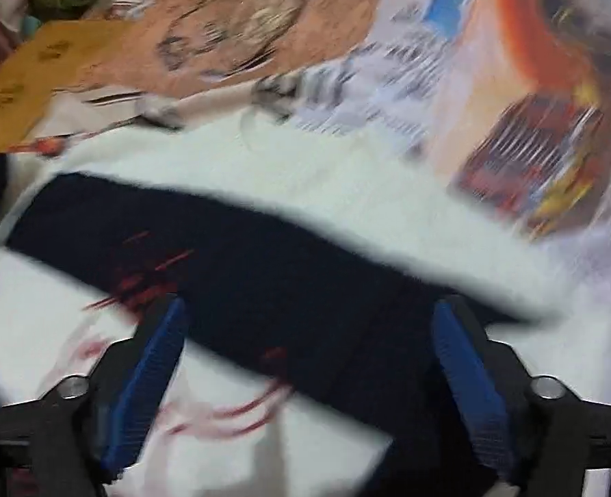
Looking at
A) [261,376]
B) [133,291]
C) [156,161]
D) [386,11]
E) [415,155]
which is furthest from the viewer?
[386,11]

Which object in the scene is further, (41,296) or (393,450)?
(41,296)

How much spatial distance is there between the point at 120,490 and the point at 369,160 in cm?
25.7

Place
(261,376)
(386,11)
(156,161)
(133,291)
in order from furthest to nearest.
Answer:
(386,11) → (156,161) → (133,291) → (261,376)

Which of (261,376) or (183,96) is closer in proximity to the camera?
(261,376)

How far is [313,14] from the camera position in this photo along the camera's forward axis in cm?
45.2

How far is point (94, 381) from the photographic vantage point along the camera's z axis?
7.8 centimetres

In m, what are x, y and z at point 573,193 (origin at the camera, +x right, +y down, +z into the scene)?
(0.181, -0.032, 0.242)

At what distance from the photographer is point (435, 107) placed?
0.985 ft

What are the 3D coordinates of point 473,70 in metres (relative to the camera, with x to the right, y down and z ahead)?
(0.161, -0.166, 0.352)

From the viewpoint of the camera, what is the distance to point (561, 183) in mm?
247

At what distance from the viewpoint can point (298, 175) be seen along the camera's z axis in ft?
0.936

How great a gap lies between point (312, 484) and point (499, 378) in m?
0.142

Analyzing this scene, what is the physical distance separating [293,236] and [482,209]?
115 millimetres

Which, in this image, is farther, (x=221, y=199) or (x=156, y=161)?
(x=156, y=161)

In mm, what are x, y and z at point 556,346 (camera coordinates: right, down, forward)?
(138, 58, 200)

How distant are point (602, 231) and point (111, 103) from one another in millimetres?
544

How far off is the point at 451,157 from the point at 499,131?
0.149 ft

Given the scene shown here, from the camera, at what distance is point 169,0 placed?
57.3 centimetres

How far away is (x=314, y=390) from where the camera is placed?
0.202m

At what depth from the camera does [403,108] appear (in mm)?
312

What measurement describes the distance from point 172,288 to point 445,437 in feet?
0.572

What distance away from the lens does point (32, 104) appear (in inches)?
22.49
